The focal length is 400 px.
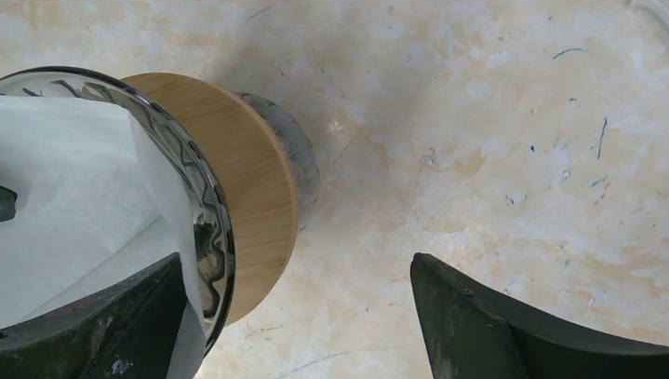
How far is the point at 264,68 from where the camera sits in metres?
0.27

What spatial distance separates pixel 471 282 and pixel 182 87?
13.3 centimetres

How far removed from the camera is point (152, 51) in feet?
0.91

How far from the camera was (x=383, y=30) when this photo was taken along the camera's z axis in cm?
25.7

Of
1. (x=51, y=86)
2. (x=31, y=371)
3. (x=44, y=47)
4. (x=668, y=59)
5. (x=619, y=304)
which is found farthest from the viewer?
(x=44, y=47)

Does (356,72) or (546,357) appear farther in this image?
(356,72)

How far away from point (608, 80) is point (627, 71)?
11 mm

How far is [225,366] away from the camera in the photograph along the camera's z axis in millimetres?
301

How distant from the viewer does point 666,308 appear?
25.8 cm

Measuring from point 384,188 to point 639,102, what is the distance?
0.16m

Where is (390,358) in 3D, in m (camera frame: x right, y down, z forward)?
(0.040, 0.120, 0.284)

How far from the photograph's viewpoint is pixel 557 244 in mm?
261

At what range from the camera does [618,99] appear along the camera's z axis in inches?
9.72

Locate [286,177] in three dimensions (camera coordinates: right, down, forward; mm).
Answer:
(-20, -5, 166)

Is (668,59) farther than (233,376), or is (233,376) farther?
(233,376)

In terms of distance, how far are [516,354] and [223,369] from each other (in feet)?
0.91

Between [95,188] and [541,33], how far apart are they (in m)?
0.25

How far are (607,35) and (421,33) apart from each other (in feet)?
0.34

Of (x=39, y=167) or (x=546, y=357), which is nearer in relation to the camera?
(x=546, y=357)

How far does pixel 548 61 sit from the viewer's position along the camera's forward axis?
24.9cm

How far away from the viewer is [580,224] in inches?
10.16

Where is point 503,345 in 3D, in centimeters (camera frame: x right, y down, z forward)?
(3.4, 3.2, 8.2)

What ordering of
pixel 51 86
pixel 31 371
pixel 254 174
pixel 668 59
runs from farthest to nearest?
pixel 668 59 → pixel 254 174 → pixel 51 86 → pixel 31 371
